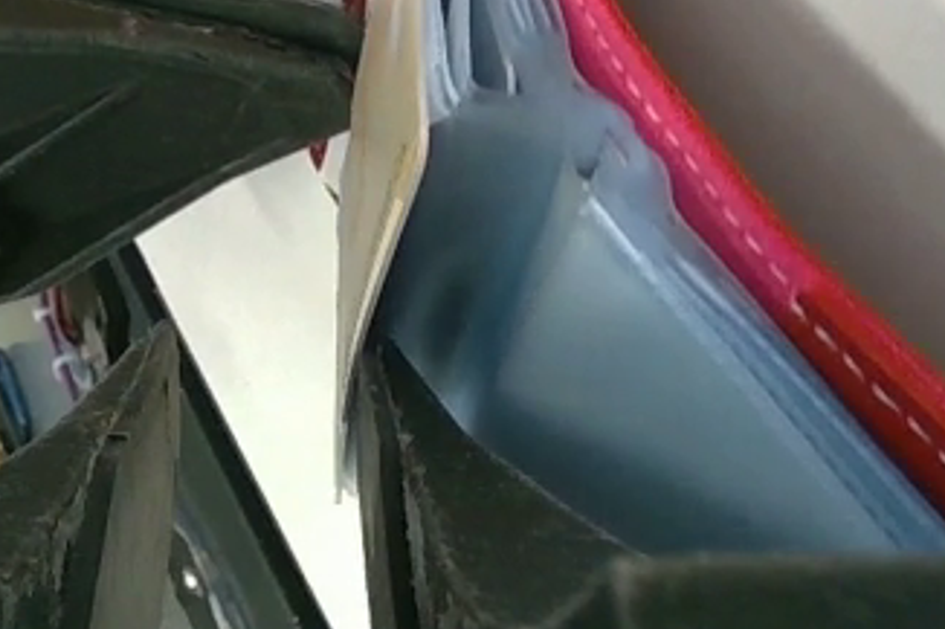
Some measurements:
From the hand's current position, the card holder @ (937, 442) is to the right.
